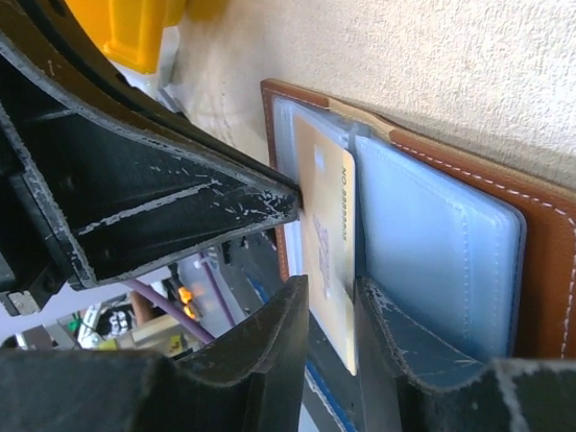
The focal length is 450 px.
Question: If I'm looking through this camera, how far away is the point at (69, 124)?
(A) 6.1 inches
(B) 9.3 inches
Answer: A

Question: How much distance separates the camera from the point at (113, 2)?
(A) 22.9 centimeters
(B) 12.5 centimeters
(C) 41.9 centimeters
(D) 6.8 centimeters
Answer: A

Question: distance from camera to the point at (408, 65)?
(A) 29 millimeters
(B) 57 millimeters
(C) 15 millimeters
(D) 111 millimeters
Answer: D

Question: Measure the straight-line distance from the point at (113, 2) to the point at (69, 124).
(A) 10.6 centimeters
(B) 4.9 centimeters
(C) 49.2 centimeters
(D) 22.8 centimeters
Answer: A

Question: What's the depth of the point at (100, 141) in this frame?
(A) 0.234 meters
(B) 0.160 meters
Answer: B

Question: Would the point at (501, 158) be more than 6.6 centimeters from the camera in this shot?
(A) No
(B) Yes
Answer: B

